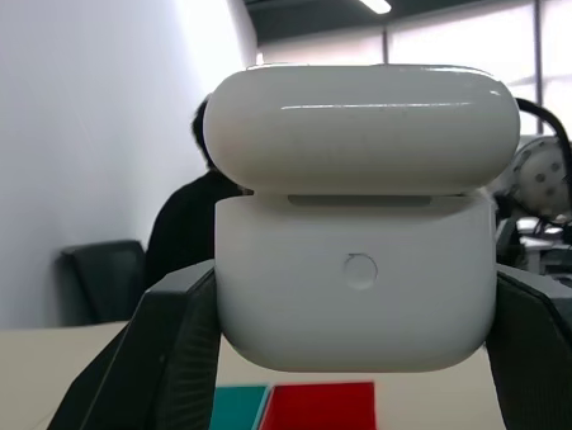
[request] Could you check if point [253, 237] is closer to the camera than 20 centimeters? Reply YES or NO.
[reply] YES
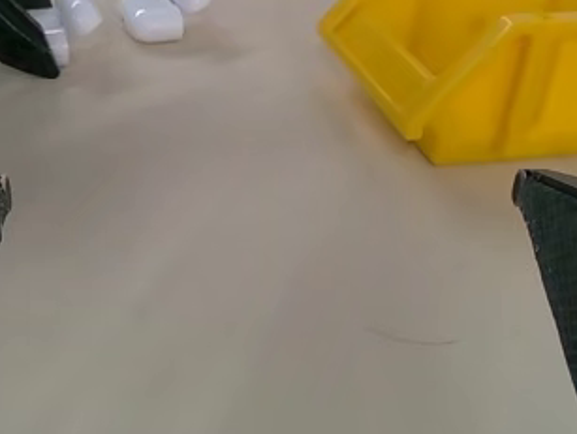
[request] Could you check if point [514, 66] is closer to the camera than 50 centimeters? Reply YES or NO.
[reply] YES
